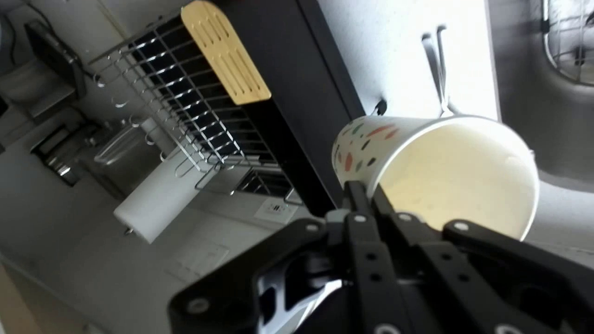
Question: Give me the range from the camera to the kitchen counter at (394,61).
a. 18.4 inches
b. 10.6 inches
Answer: a.

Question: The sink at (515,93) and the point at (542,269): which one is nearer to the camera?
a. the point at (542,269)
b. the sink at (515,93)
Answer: a.

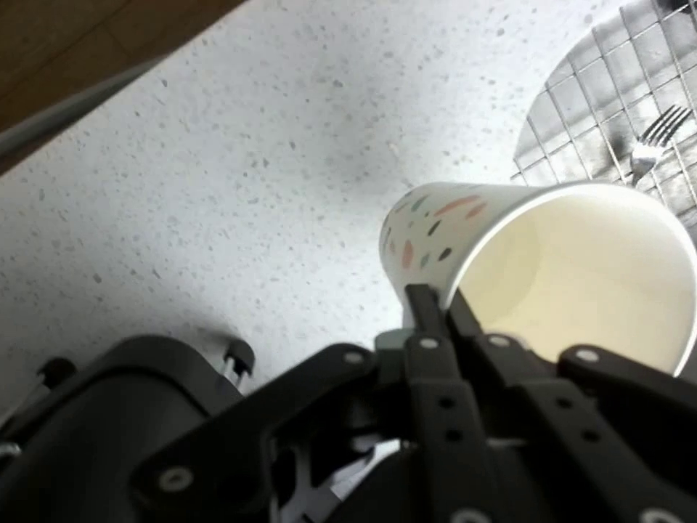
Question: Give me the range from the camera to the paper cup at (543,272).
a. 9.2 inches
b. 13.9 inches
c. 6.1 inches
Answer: a.

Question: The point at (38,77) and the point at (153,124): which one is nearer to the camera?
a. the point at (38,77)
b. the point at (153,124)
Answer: b.

